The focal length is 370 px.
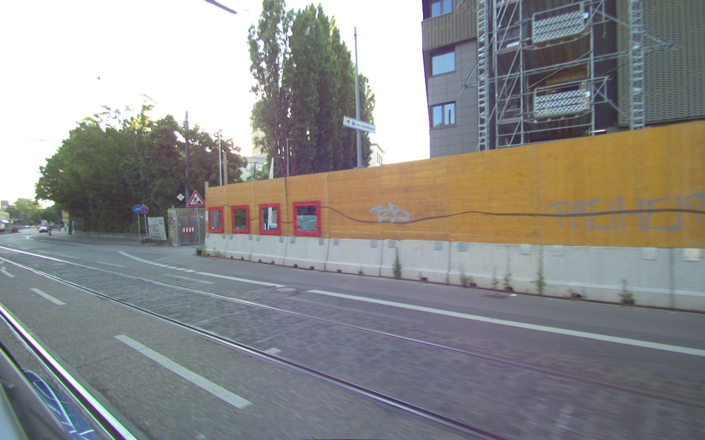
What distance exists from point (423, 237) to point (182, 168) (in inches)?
965

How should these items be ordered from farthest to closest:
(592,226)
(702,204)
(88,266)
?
(88,266) > (592,226) > (702,204)

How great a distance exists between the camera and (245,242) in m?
14.4

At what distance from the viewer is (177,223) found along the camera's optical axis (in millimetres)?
25463

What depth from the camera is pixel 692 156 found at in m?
5.88

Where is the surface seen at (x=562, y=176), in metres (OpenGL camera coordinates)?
(4.16, 0.80, -7.09)

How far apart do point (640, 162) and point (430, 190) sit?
4070 millimetres

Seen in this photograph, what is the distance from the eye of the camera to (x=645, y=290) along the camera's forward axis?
627 centimetres

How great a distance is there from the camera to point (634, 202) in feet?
21.0

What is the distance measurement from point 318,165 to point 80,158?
87.2 feet

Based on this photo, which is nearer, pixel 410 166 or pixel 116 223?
pixel 410 166

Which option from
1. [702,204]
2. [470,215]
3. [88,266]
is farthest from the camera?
[88,266]

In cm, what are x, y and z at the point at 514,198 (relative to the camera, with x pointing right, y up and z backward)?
(353, 42, -771)

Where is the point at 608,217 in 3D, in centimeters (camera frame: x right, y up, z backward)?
(478, 2, -668)

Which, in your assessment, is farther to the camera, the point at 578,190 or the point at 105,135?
the point at 105,135

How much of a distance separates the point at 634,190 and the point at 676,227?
0.83m

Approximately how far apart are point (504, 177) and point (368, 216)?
3819mm

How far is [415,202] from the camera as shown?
9330mm

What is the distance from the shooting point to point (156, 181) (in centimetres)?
2842

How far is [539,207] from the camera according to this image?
24.3 ft

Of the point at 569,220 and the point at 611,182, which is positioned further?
the point at 569,220

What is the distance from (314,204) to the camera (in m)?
11.7

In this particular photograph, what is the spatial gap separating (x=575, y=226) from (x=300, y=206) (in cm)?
778
